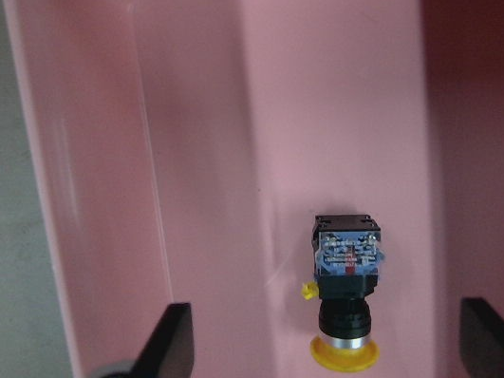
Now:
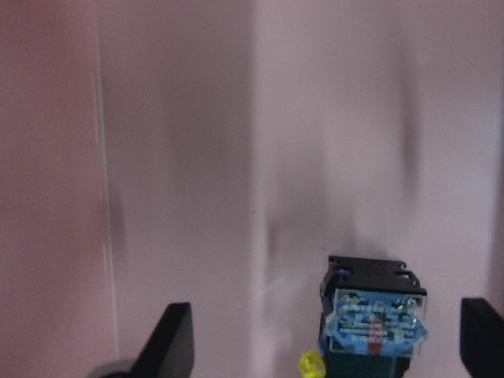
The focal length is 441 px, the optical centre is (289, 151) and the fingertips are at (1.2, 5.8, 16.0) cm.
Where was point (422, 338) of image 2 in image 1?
[382, 261]
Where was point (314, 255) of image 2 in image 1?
[306, 217]
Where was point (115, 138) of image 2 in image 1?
[158, 147]
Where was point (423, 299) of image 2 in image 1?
[379, 233]
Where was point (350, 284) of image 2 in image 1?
[329, 228]
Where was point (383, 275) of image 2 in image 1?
[353, 223]
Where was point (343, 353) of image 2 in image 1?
[329, 276]
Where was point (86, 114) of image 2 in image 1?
[142, 136]
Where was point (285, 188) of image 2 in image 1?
[279, 171]
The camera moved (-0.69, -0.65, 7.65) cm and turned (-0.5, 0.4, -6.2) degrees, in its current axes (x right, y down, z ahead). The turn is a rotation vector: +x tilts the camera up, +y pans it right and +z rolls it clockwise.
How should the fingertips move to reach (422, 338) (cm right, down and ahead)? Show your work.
Match in image 1: (382, 261)
Lens distortion: small
With the camera's turn undone = (382, 261) rotated by (0.5, -0.4, 6.2) degrees = (366, 266)
Parallax in y = 266 - 338 = -72 px
Pixels from centre = 266 - 151 = 115 px
Depth = (focal length · move down - pixels from centre · move ahead) / parallax = (441 · (-0.65) - 115 · 7.65) / (-72) = (-286.65 - 879.75) / (-72) = -1166.4 / (-72) = 16.2 cm
Right of the camera = (x - centre x) · depth / focal length = (422 - 289) · 16.2 / 441 = 4.9 cm
Down from the camera = (y - centre y) · depth / focal length = (338 - 151) · 16.2 / 441 = 6.9 cm
From the fingertips = (right, down, depth) - fingertips = (4.9, 6.9, 16.2) - (1.2, 5.8, 16.0) = (3.7, 1.1, 0.2) cm
Is that point where the fingertips would close? maybe
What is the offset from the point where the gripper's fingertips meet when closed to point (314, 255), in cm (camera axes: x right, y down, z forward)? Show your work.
Match in image 1: (306, 217)
Lens distortion: small
With the camera's turn undone = (306, 217) rotated by (0.5, -0.4, 6.2) degrees = (296, 214)
Parallax in y = 214 - 255 = -41 px
Pixels from centre = 214 - 151 = 63 px
Depth = (focal length · move down - pixels from centre · move ahead) / parallax = (441 · (-0.65) - 63 · 7.65) / (-41) = (-286.65 - 481.95) / (-41) = -768.6 / (-41) = 18.7 cm
Right of the camera = (x - centre x) · depth / focal length = (314 - 289) · 18.7 / 441 = 1.1 cm
Down from the camera = (y - centre y) · depth / focal length = (255 - 151) · 18.7 / 441 = 4.4 cm
From the fingertips = (right, down, depth) - fingertips = (1.1, 4.4, 18.7) - (1.2, 5.8, 16.0) = (-0.1, -1.4, 2.7) cm
Is that point where the fingertips would close? no
